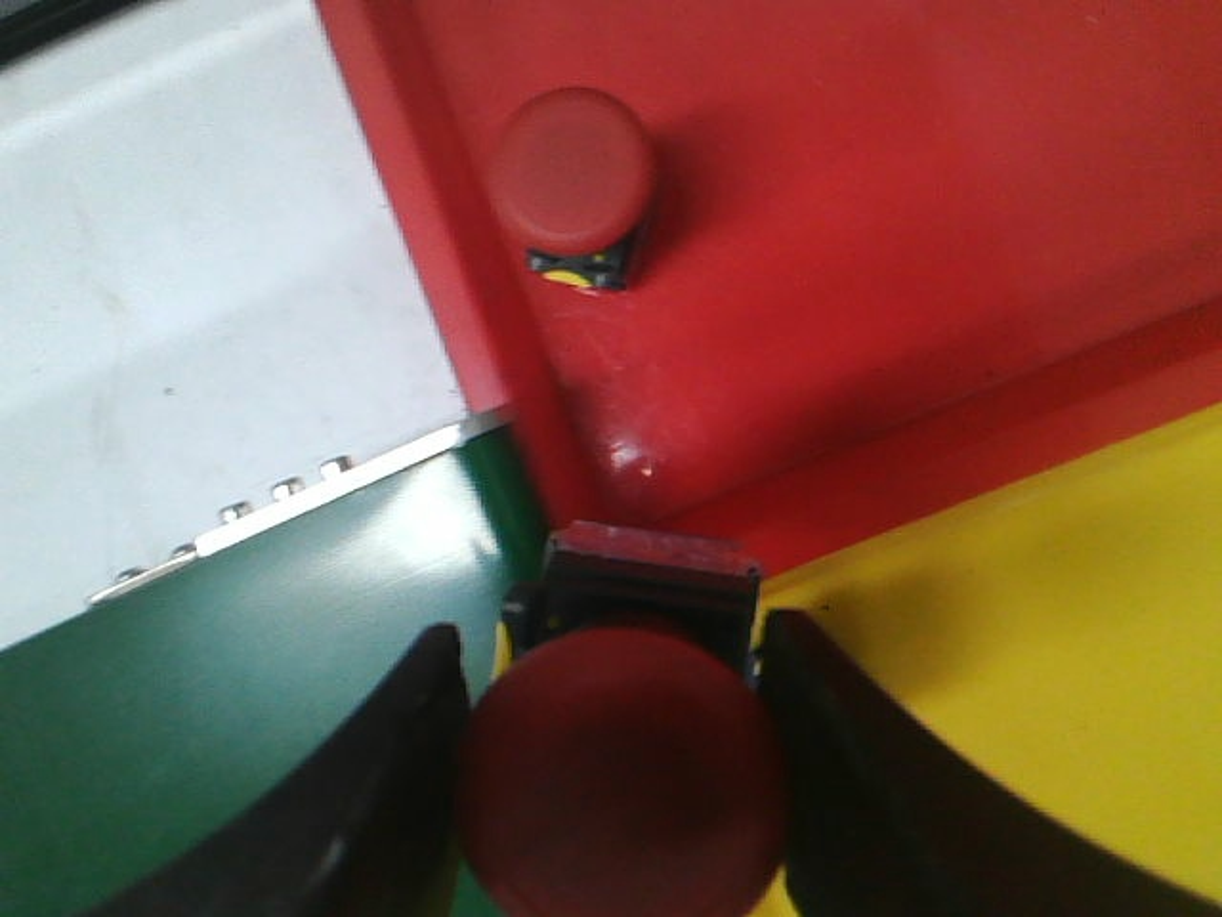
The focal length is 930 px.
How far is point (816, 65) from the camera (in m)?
0.272
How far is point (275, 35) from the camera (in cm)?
28.5
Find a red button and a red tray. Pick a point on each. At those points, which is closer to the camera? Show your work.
Red button: pixel (621, 784), depth ≈ 9.1 cm
Red tray: pixel (930, 277), depth ≈ 27.4 cm
Compare the depths: 9.1 < 27.4
Closer to the camera: red button
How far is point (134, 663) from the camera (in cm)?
21.7
